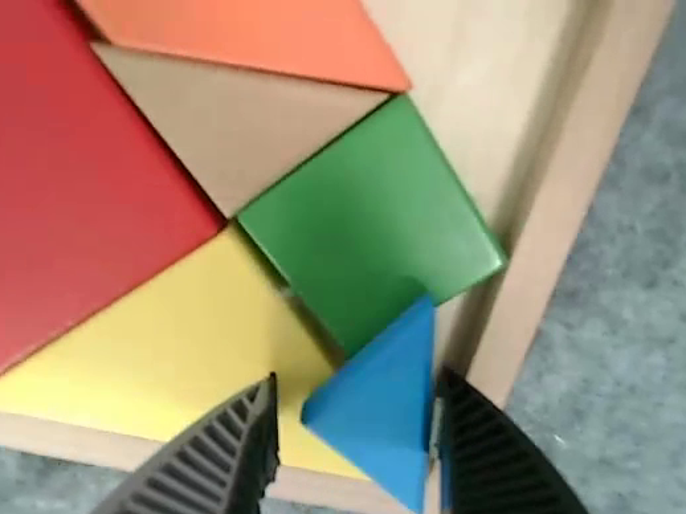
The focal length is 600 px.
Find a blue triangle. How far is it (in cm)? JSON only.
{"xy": [378, 399], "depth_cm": 10.3}
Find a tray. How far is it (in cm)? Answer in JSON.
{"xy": [556, 225], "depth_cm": 9.9}
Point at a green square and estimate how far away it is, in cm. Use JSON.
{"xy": [363, 220], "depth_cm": 9.7}
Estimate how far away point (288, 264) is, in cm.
10.1
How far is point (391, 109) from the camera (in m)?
0.090
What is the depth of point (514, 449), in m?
0.098
